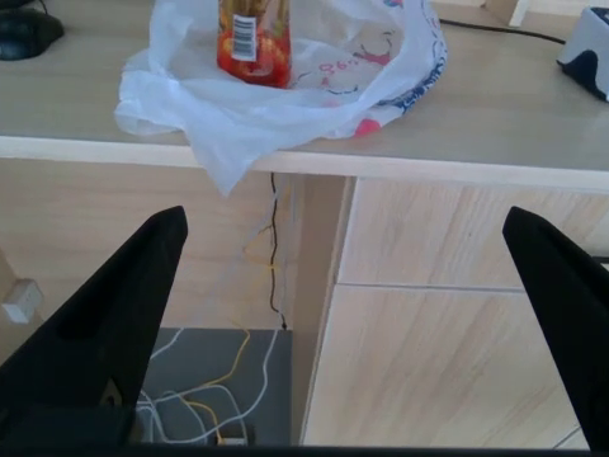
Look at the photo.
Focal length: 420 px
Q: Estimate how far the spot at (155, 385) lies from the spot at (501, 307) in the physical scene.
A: About 100.5 cm.
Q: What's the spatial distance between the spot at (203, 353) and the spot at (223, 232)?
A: Roughly 41.6 cm.
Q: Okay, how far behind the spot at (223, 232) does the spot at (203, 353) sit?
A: Estimated 19.5 cm.
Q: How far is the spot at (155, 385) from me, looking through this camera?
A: 116.2 cm, roughly.
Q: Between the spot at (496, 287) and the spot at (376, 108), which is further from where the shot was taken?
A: That would be the spot at (496, 287).
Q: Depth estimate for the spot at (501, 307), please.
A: Around 46.3 cm.
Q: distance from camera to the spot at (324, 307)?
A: Depth: 46.7 cm.
